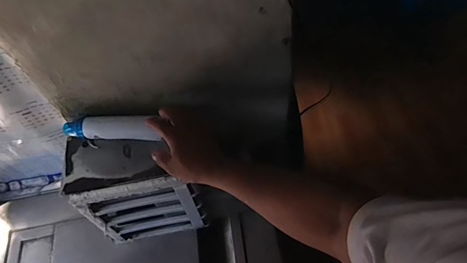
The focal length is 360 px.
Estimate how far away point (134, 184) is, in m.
0.690
